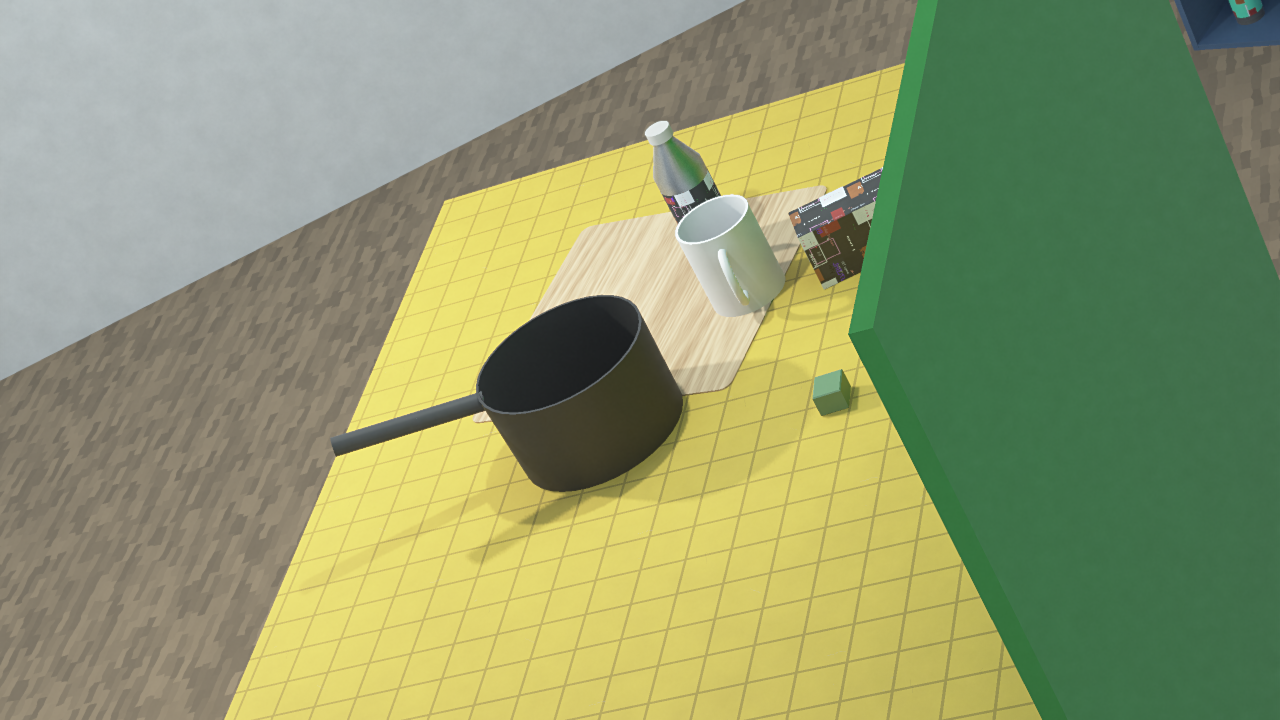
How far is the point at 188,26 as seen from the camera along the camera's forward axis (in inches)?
213.41

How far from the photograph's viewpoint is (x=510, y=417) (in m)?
2.92

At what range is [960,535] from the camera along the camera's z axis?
6.963ft

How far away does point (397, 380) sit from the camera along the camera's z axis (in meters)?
3.33

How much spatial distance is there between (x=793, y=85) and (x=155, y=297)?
1441 mm

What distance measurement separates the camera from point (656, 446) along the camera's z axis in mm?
2954

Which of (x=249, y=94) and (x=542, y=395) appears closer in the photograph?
(x=542, y=395)

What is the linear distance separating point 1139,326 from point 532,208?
3.342 ft

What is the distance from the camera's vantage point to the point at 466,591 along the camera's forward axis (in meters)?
2.90

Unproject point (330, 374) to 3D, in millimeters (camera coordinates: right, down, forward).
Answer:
(-576, 27, 5101)

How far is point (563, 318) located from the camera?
3.06m

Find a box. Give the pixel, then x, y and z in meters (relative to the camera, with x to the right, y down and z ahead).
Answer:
[838, 229], at (0.220, -0.144, 3.030)

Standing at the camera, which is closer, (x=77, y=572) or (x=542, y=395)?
(x=542, y=395)

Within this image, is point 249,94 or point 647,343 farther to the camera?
point 249,94

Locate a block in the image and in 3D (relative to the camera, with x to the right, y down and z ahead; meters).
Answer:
(831, 392), at (0.199, 0.034, 2.851)

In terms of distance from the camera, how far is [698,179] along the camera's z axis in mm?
3149

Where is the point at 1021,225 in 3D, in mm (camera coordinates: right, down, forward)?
(342, -120, 2454)

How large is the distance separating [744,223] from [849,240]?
0.12 meters

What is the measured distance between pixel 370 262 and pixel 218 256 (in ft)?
1.43
